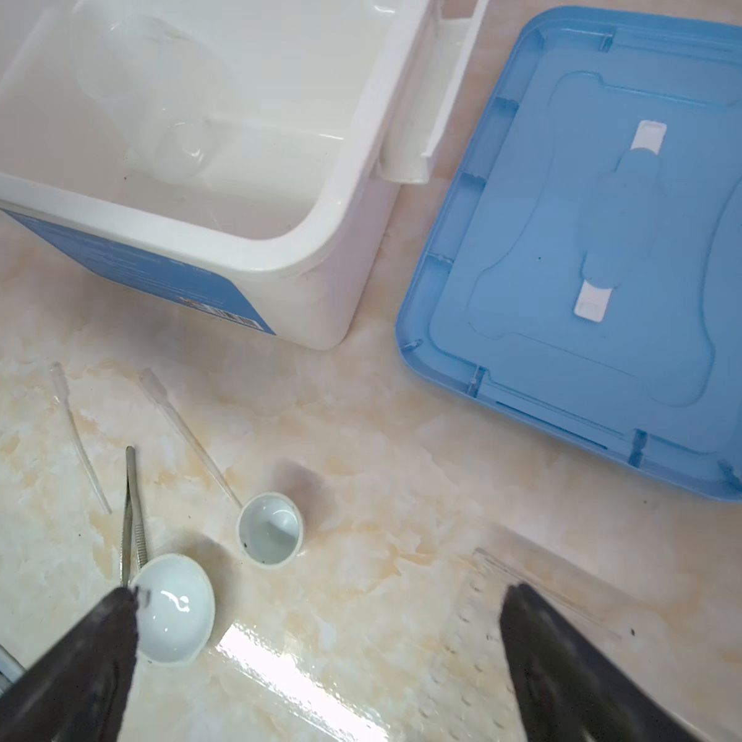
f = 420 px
Question: Someone wants to drag the shallow round white dish at (174, 610) to the big white plastic box at (307, 251). Do they drag it right or left in the picture?
Answer: Right.

Question: Which is it for the big white plastic box at (307, 251) to reach the shallow round white dish at (174, 610): farther from the camera, or closer to it?
Answer: Farther.

Question: Which vertical direction in the frame gets the big white plastic box at (307, 251) over to the shallow round white dish at (174, 610)?
Answer: Down.

